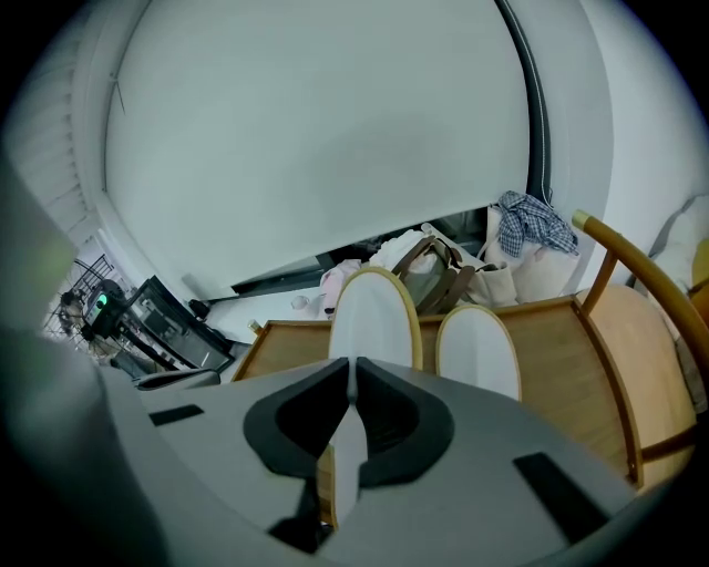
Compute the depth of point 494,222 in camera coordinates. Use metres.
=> It's about 0.464 m away.
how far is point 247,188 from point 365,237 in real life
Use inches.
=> That's roughly 19.6 in.
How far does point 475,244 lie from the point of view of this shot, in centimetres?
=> 65.0 cm, roughly.
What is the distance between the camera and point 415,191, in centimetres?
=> It's about 49.3 cm away.
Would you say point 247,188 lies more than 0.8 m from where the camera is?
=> no
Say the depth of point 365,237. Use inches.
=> It's roughly 25.0 in from the lens.
